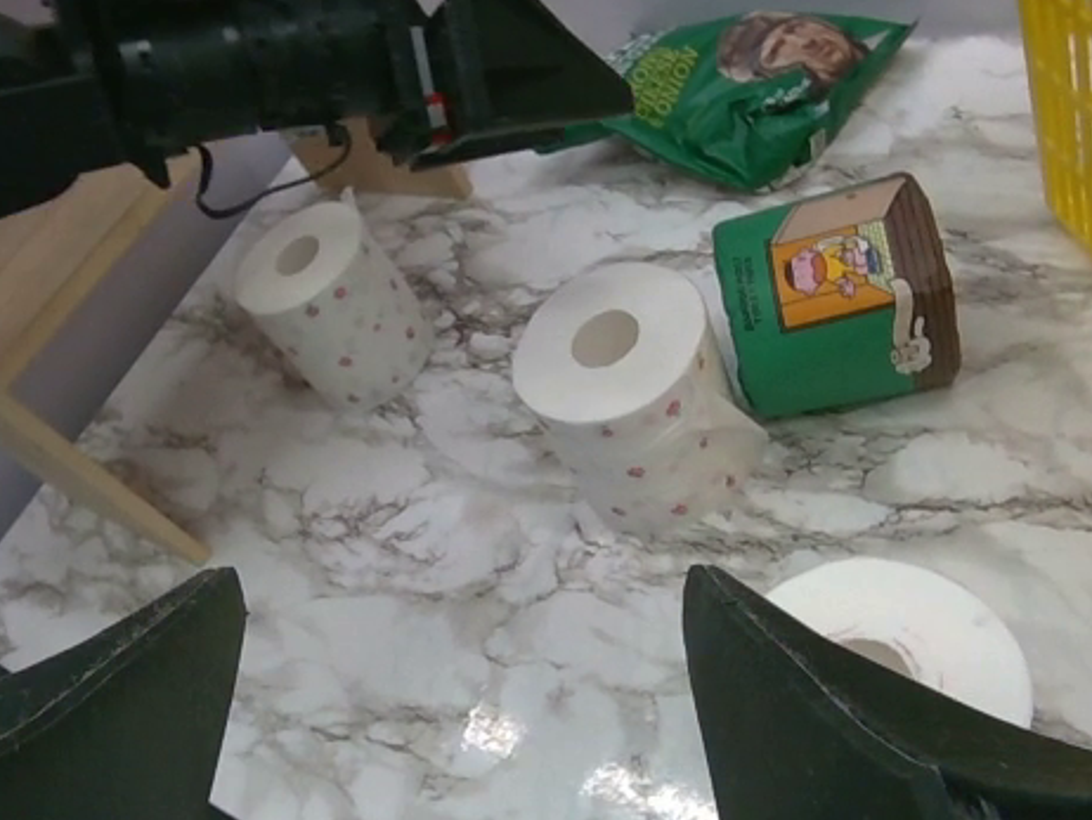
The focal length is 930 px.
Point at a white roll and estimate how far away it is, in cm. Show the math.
Pixel: (317, 287)
Endpoints: (277, 228), (393, 395)
Size in pixels = sqrt((393 - 277)^2 + (395 - 228)^2) = 203 px
Real size ≈ 14.9 cm
Depth = focal length * real size / size in pixels = 930 * 14.9 / 203 = 68.3 cm
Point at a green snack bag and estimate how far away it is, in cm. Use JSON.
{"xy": [743, 98], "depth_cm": 65.8}
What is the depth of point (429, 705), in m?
0.545
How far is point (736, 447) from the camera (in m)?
0.515
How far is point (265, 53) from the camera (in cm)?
36.8
